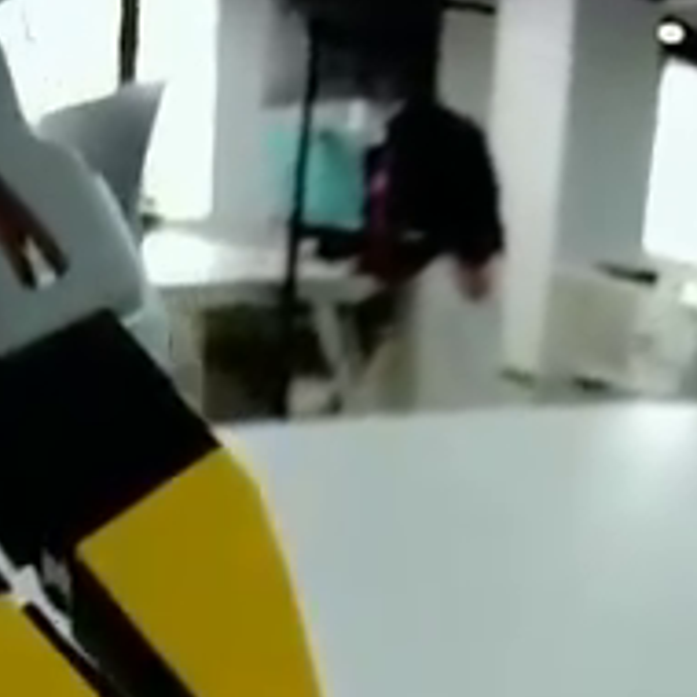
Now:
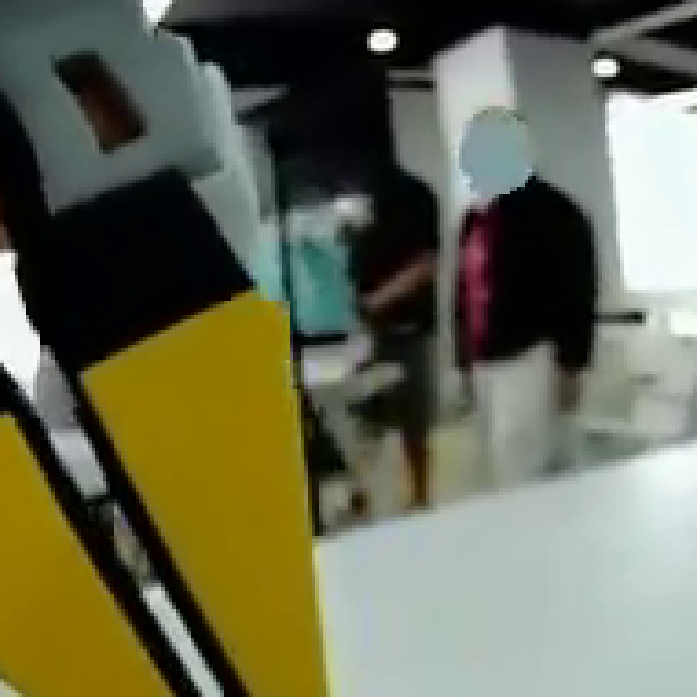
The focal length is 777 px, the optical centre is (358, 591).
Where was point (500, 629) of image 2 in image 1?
[452, 549]
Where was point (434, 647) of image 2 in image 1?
[377, 555]
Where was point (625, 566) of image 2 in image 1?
[597, 512]
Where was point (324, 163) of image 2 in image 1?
[365, 59]
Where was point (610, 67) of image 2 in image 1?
[676, 34]
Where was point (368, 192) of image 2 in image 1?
[397, 102]
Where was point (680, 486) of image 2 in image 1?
[667, 445]
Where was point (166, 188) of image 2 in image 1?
moved
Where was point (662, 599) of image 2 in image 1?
[630, 553]
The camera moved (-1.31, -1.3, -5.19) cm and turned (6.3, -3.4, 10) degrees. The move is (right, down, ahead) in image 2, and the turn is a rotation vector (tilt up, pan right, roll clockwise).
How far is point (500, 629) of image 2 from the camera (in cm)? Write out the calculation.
In image 1: (452, 549)
Lens distortion: small
With the camera's turn undone = (452, 549) rotated by (-6.3, 3.4, -10) degrees = (498, 614)
Shift in y = 614 - 629 = -15 px
Pixels from centre = 614 - 591 = 23 px
Depth = (focal length × move down - pixels from centre × move ahead) / shift = (777 × (-1.3) - 23 × (-5.19)) / (-15) = (-1010.1 - (-119.37)) / (-15) = -890.73 / (-15) = 59.4 cm
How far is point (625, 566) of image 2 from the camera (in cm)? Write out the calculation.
In image 1: (597, 512)
Lens distortion: too large to triangulate
Depth ≈ 68.6 cm
